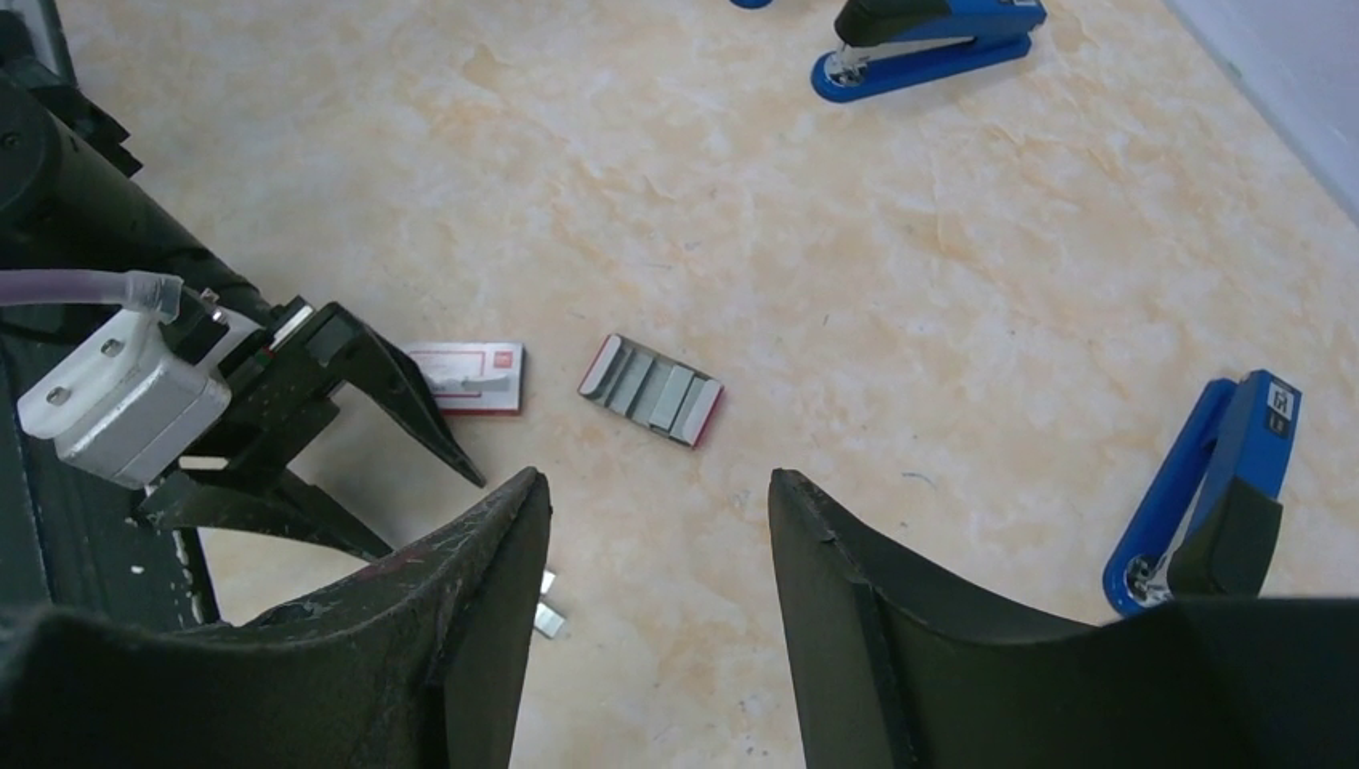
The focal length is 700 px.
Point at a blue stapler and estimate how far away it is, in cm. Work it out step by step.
Pixel: (1225, 465)
Edge pixels: (1157, 472), (1276, 538)
Size in pixels = sqrt((1276 - 1157)^2 + (538 - 472)^2) = 136 px
Physical size ≈ 6.7 cm
Distance from the camera = focal length * physical size / size in pixels = 700 * 6.7 / 136 = 34.5 cm
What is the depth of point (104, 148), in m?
0.30
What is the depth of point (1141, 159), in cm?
44.7
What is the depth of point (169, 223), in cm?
29.1
